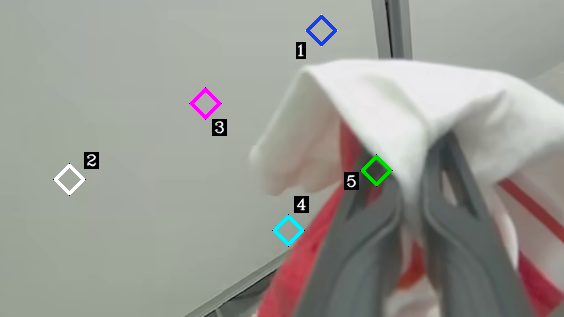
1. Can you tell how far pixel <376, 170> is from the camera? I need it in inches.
4 in
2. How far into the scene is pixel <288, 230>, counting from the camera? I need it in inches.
34 in
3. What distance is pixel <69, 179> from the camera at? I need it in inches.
26 in
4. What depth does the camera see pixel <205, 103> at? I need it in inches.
28 in
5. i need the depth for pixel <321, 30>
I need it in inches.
29 in
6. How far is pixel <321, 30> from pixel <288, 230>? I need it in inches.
13 in
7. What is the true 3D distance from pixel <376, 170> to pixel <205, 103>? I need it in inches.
25 in
